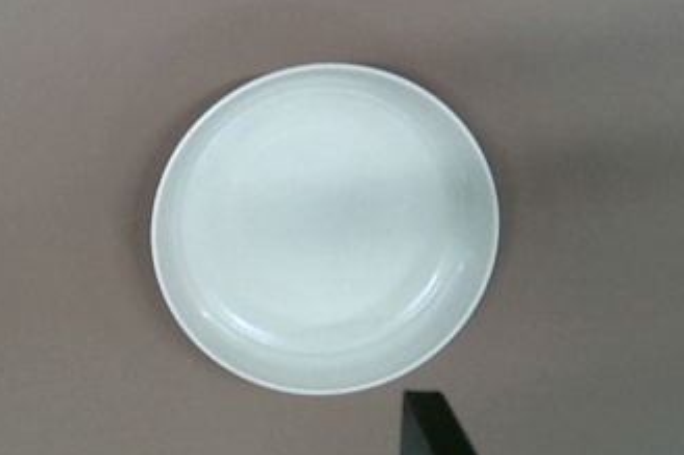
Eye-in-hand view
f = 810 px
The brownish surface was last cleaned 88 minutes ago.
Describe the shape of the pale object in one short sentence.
It is round.
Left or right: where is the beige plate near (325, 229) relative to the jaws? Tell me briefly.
Right, as far as I can tell.
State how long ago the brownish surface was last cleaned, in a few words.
88 minutes ago
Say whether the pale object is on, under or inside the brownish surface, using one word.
On
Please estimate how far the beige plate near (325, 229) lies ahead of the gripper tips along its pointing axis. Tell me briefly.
0.309 metres forward.
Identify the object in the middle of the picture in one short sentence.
It is an empty plate.
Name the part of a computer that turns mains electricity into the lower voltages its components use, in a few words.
The power supply unit
